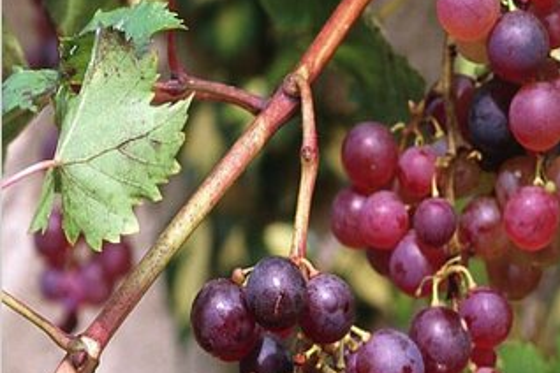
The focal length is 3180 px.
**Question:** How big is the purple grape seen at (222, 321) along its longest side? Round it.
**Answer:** 2 centimetres.

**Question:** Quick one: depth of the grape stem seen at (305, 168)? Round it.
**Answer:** 74 centimetres.

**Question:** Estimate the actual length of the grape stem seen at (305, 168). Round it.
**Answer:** 4 centimetres.

